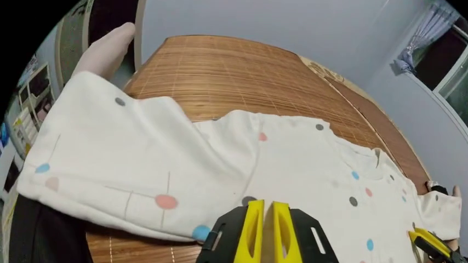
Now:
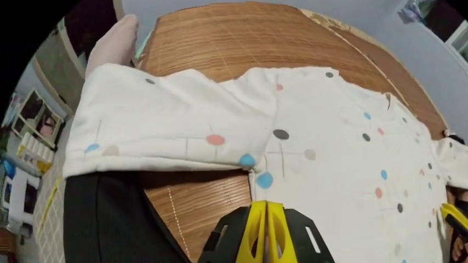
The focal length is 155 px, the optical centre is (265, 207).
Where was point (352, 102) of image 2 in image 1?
[340, 160]
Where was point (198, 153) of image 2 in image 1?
[139, 215]
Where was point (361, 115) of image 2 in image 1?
[350, 175]
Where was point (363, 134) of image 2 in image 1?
[350, 198]
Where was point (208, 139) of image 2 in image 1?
[155, 198]
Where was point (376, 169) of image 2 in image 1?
[362, 238]
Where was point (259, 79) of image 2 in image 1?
[241, 124]
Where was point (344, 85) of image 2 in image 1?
[334, 140]
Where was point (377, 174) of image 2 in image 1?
[363, 245]
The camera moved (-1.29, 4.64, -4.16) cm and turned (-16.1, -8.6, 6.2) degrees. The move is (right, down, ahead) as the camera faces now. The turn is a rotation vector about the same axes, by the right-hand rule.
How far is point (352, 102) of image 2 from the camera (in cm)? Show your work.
Match in image 1: (340, 160)
Lens distortion: too large to triangulate
Depth by eye ≈ 28.2 cm
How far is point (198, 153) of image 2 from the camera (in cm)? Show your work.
Match in image 1: (139, 215)
Lens distortion: too large to triangulate
Depth by eye ≈ 15.9 cm
